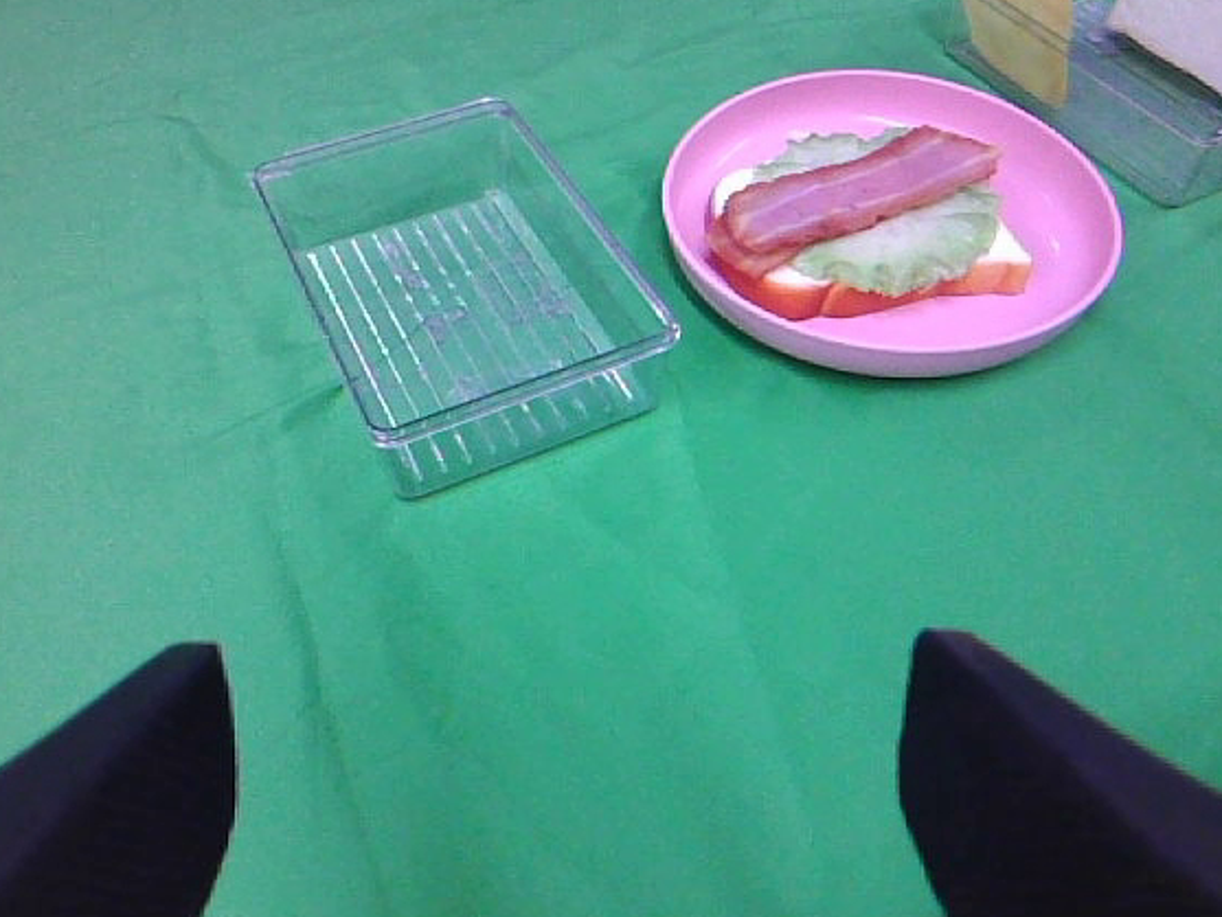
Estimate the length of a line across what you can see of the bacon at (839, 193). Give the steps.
Physical size ≈ 13.9 cm
Edges: (714, 247), (970, 138)
Size in the image = √((970 - 714)² + (247 - 138)²) = 278 px
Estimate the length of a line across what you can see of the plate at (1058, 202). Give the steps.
Physical size ≈ 20.8 cm
Edges: (665, 223), (1119, 223)
Size in the image = 1119 - 665 = 454 px
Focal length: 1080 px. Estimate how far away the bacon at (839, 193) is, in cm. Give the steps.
Distance = focal length · physical size / size in the image = 1080 · 13.9 / 278 = 54.0 cm
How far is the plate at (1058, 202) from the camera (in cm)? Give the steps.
Distance = focal length · physical size / size in the image = 1080 · 20.8 / 454 = 49.5 cm
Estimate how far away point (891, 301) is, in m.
0.501
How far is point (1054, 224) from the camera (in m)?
0.533
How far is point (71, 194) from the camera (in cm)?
58.0
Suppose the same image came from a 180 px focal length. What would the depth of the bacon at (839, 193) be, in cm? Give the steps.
Distance = focal length · physical size / size in the image = 180 · 13.9 / 278 = 9.0 cm
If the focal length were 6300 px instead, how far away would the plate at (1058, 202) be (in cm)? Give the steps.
Distance = focal length · physical size / size in the image = 6300 · 20.8 / 454 = 288.6 cm
